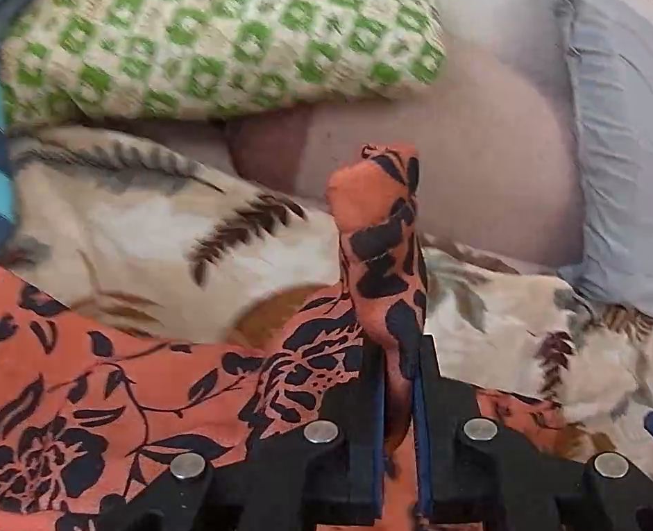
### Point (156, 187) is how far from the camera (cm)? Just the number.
40.6

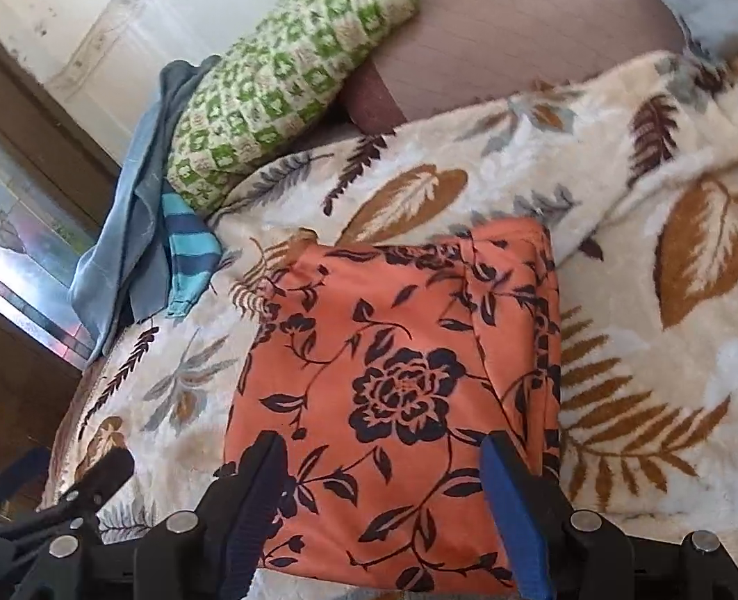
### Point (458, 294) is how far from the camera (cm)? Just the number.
27.8

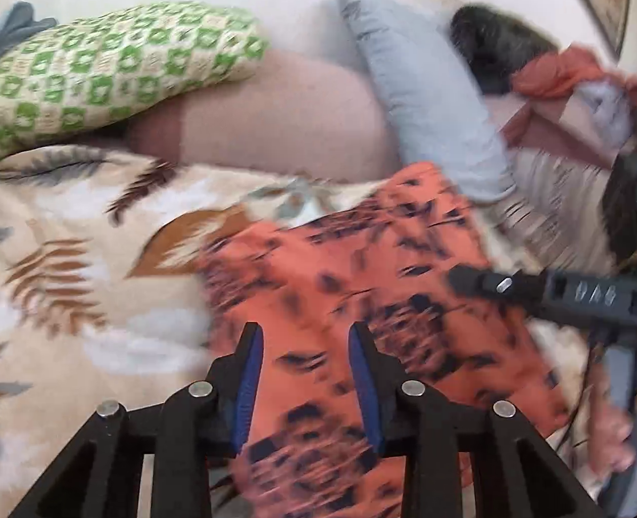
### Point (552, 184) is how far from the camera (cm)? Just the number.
65.4

